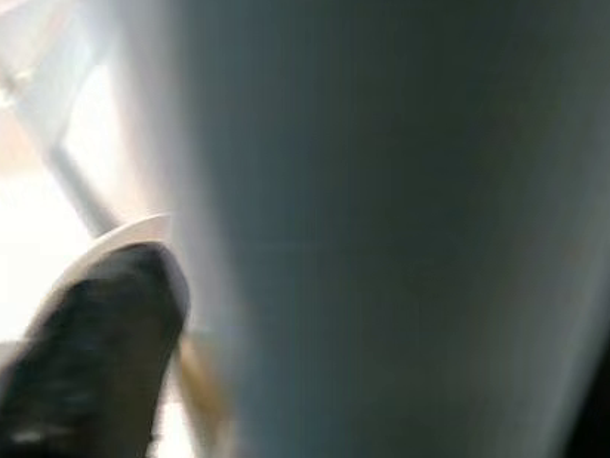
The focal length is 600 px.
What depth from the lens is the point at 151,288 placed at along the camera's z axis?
80 mm

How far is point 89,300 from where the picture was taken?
2.85 inches

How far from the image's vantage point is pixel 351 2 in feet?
0.201

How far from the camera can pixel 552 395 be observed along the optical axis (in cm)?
6.8

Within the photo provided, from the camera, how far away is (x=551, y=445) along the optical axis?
7.0cm
